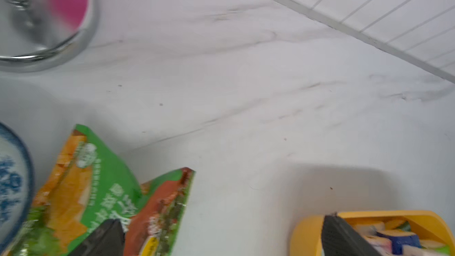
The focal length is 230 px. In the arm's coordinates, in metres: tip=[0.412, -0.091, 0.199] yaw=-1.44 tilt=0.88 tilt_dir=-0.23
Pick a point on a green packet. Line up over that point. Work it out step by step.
Green packet: pixel (91, 191)
Where the gripper would land: (161, 202)
Error right in the image ≈ -0.058 m
Error up in the image ≈ 0.010 m
Image right, in the arm's axes = (cos(yaw), sin(yaw)) = (cos(-1.44), sin(-1.44)) = (0.130, -0.991)
Image up, in the arm's axes = (-sin(yaw), cos(yaw)) = (0.991, 0.130)
Move = error right · image right + error up · image up = -0.058 · (0.130, -0.991) + 0.010 · (0.991, 0.130) = (0.002, 0.059) m
Goal = tip + move = (0.412, -0.091) + (0.002, 0.059) = (0.414, -0.032) m
Length of the move = √(0.002² + 0.059²) = 0.059 m
Lined up to begin with (within 0.02 m)? 0.059 ≥ 0.02, so no
